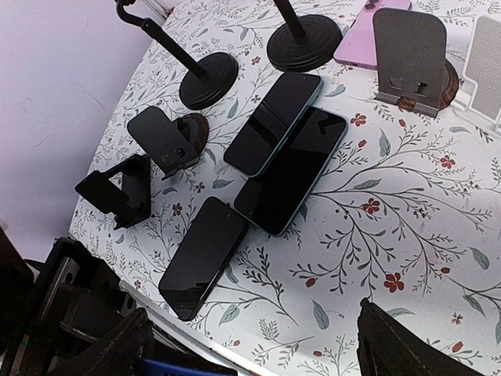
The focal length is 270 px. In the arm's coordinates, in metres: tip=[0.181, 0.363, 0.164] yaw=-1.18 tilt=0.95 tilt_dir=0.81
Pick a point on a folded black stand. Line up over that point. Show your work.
Folded black stand: pixel (117, 192)
Going straight down, the gripper lands at: (339, 300)
Gap right in the picture: about -0.269 m
Gap up in the picture: about 0.141 m
Picture right, in the arm's axes = (cos(yaw), sin(yaw)) = (cos(-1.18), sin(-1.18)) = (0.381, -0.925)
Picture up, in the arm's axes = (-sin(yaw), cos(yaw)) = (0.925, 0.381)
Move = gap right * picture right + gap up * picture up = -0.269 * (0.381, -0.925) + 0.141 * (0.925, 0.381) = (0.028, 0.303) m
Goal = tip + move = (0.181, 0.363) + (0.028, 0.303) = (0.209, 0.666) m
Length of the move = sqrt(0.028^2 + 0.303^2) = 0.304 m
Lined up already (within 0.02 m)? 0.304 >= 0.02, so no
